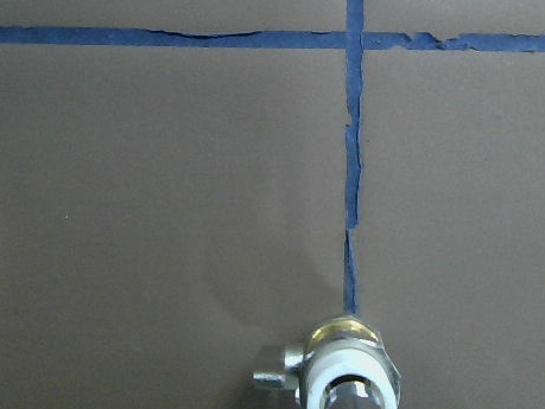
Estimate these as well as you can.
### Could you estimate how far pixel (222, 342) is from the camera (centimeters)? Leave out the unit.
30.4

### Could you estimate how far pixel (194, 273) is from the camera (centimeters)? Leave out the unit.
30.5

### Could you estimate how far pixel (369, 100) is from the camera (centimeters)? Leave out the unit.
30.0

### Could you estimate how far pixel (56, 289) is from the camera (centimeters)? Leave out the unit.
31.0

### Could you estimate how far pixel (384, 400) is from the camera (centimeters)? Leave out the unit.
20.6

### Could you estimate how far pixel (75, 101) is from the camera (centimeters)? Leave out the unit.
31.1

